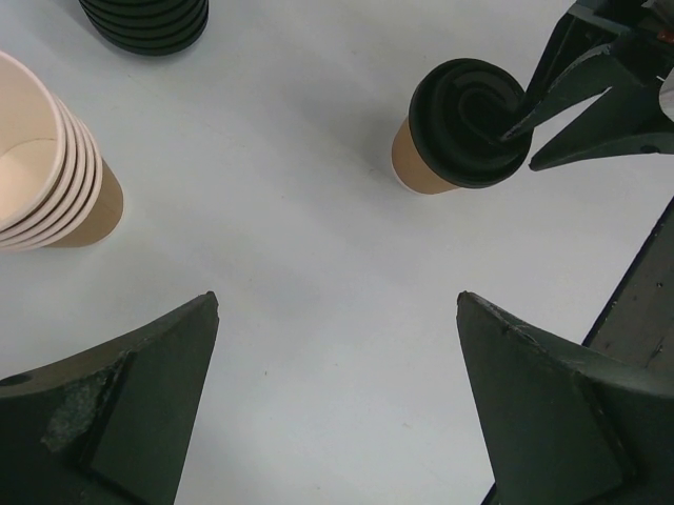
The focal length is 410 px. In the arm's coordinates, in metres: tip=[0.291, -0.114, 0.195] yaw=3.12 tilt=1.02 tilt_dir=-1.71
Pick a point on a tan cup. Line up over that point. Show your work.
Tan cup: pixel (417, 178)
Spot straight below the gripper: (296, 307)
Offset right in the picture ≈ 0.091 m
Offset up in the picture ≈ 0.101 m
Picture right, in the arm's axes = (cos(yaw), sin(yaw)) = (cos(3.12), sin(3.12)) = (-1.000, 0.022)
Picture up, in the arm's axes = (-sin(yaw), cos(yaw)) = (-0.022, -1.000)
Move = offset right × picture right + offset up × picture up = 0.091 × (-1.000, 0.022) + 0.101 × (-0.022, -1.000) = (-0.093, -0.099) m
New position = tip + move = (0.291, -0.114) + (-0.093, -0.099) = (0.198, -0.213) m
Length of the move = √((-0.093)² + (-0.099)²) = 0.136 m
Lined up to begin with (within 0.02 m)? 0.136 ≥ 0.02, so no
